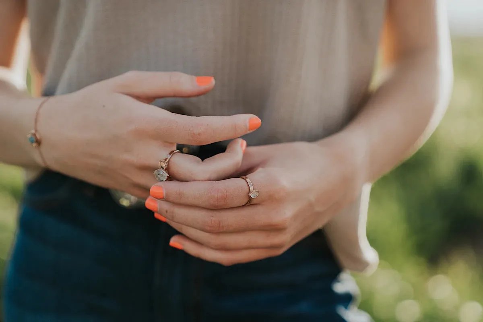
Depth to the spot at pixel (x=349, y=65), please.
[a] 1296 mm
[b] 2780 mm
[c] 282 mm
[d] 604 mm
d
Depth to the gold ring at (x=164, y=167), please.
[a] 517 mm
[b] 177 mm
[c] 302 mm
a
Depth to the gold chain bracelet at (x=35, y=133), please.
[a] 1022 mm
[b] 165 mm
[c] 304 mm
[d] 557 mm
d
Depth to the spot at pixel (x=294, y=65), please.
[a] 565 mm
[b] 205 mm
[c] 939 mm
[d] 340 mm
a
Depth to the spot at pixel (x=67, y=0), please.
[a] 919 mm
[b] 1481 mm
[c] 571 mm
c
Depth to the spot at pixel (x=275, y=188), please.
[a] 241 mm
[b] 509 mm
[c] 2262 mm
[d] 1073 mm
b
